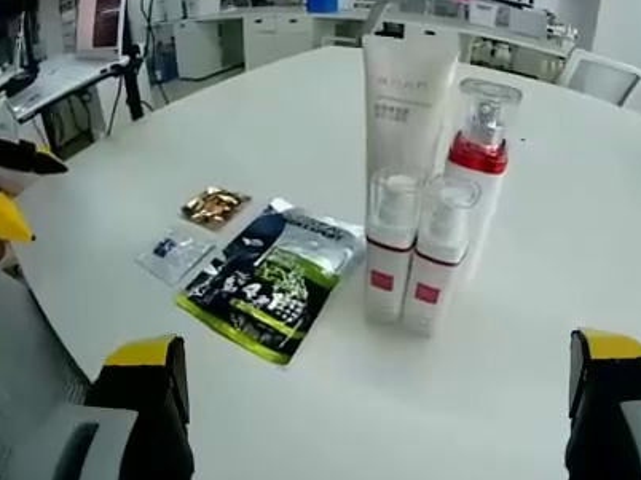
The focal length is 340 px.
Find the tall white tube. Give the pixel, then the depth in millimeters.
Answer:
(405,102), 188 millimeters

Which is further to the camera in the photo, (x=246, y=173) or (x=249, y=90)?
(x=249, y=90)

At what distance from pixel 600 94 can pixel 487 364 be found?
1270 mm

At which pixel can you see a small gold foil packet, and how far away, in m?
[212, 208], 0.371 m

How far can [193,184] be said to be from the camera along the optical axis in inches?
16.27

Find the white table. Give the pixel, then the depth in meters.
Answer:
(637, 270), 0.244 meters

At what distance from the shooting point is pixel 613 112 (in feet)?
2.115

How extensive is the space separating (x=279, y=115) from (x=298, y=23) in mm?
2418

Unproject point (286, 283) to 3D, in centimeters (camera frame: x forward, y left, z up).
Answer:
(28.1, 2.9, -3.6)

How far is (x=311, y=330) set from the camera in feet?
0.813

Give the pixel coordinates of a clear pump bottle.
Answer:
(477, 166)

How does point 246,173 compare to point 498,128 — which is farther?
point 246,173

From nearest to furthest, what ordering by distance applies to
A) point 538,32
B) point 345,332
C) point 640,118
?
point 345,332 → point 640,118 → point 538,32

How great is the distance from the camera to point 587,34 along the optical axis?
1.574 m

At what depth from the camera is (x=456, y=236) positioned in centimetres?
17.0

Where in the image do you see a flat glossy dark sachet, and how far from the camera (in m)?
(265,279), 0.286 m

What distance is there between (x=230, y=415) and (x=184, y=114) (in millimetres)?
591

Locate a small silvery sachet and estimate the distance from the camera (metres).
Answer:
[173, 259], 0.311 metres

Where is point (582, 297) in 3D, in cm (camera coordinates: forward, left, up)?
(23.6, -23.4, -6.4)

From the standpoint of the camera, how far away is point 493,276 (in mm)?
272

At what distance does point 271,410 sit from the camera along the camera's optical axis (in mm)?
202

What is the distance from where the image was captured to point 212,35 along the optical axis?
3.199 meters

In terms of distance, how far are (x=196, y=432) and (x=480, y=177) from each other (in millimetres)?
248
